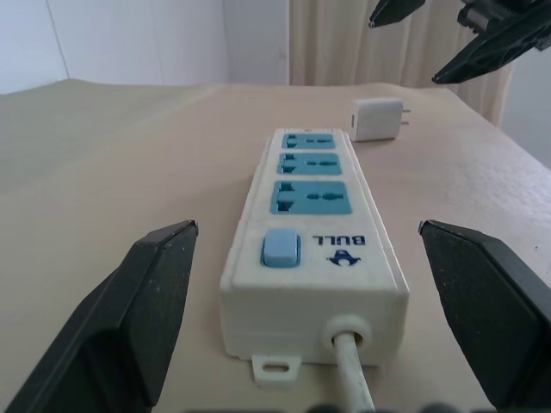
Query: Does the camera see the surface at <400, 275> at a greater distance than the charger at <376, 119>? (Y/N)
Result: N
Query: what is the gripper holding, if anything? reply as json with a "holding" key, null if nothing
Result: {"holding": null}
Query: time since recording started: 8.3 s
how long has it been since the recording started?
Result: it's been 8.3 seconds since the recording started.
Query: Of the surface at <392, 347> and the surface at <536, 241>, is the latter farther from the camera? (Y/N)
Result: Y
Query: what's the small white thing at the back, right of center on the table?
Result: a plug-in charger
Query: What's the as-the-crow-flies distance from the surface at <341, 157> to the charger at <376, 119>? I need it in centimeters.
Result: approximately 14 cm
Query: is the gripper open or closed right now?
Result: it's open
